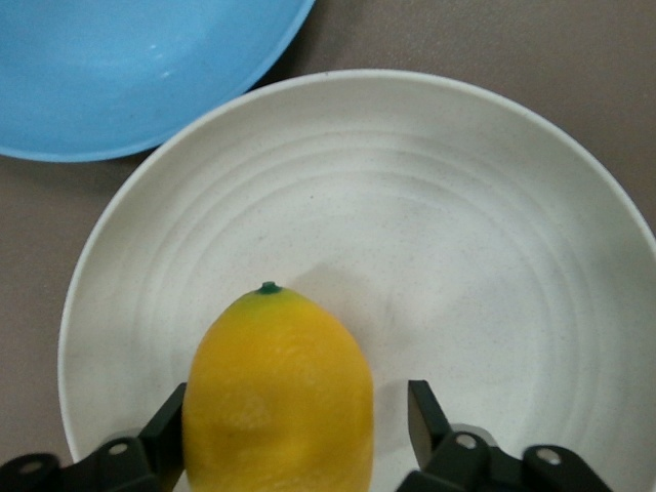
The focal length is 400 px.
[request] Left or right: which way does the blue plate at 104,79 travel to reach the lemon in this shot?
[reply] right
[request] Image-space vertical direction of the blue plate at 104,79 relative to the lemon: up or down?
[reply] up
